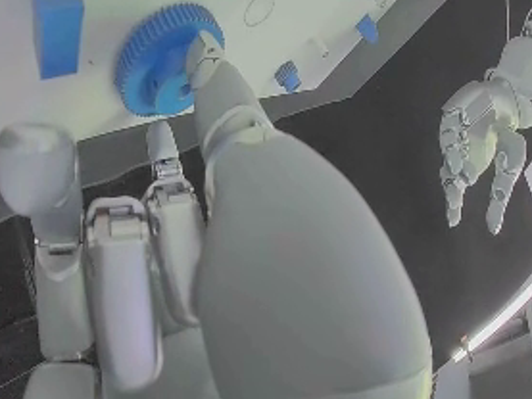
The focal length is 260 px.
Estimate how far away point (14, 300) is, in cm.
45.8
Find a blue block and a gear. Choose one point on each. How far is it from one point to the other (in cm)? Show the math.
Blue block: at (58, 16), depth: about 5.4 cm
Gear: at (166, 60), depth: about 11.5 cm
Gap in the image plane: about 1.7 cm
Depth gap = 11.5 - 5.4 = 6.1 cm
Distance = sqrt(gap in the image plane^2 + depth gap^2) = sqrt(1.7^2 + 6.1^2) = 6.3 cm
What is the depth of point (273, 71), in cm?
24.8
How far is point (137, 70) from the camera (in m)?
0.112
